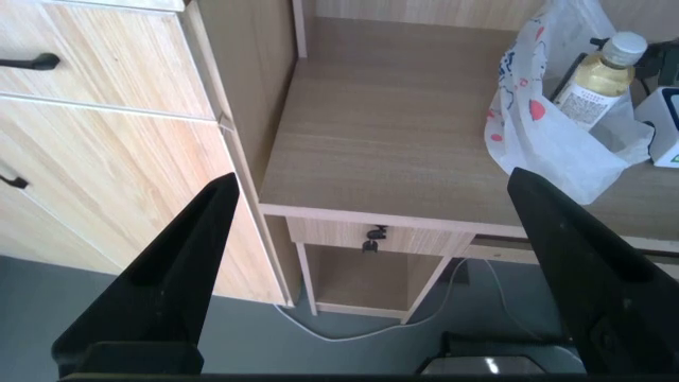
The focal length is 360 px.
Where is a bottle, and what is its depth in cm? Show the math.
Pixel: (597, 85)
Edges: (584, 58), (623, 93)
Apparent size = sqrt((623 - 584)^2 + (93 - 58)^2) = 52 px
Physical size ≈ 6.2 cm
Distance from the camera = focal length * physical size / apparent size = 360 * 6.2 / 52 = 42.9 cm
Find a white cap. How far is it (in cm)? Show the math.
Pixel: (626, 47)
Edges: (613, 37), (637, 61)
Apparent size = sqrt((637 - 613)^2 + (61 - 37)^2) = 34 px
Physical size ≈ 3.9 cm
Distance from the camera = focal length * physical size / apparent size = 360 * 3.9 / 34 = 41.3 cm
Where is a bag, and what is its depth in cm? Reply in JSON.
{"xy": [538, 142], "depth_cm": 45.2}
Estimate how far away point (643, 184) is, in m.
0.491
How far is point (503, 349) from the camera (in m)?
1.017
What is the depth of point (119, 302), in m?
0.077
